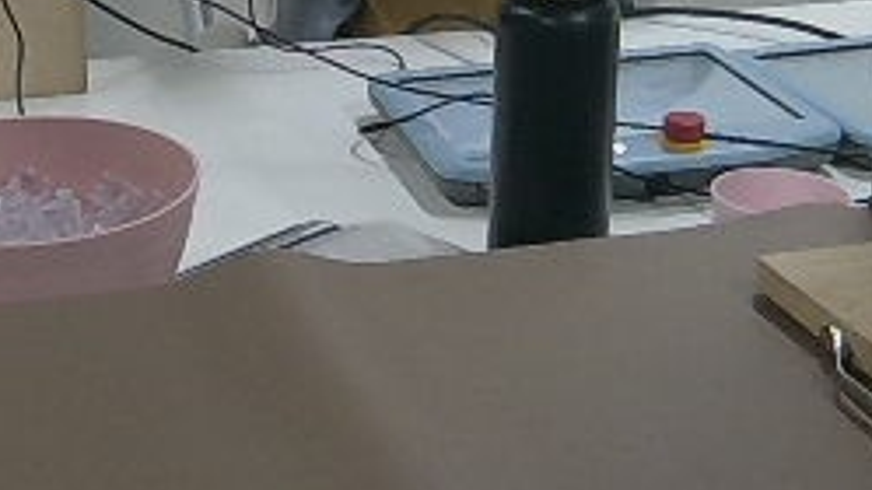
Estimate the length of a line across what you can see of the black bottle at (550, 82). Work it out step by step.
True size ~ 6.6 cm
Endpoints: (494, 81), (613, 85)
Size in the image = sqrt((613 - 494)**2 + (85 - 81)**2) = 119 px
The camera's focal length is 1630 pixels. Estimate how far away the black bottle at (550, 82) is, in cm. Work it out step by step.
Depth = focal length * true size / size in the image = 1630 * 6.6 / 119 = 90.4 cm
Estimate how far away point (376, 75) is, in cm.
137.5
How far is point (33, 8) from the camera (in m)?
1.305
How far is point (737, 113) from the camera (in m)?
1.188
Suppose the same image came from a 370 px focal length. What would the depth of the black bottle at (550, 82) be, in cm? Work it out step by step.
Depth = focal length * true size / size in the image = 370 * 6.6 / 119 = 20.5 cm
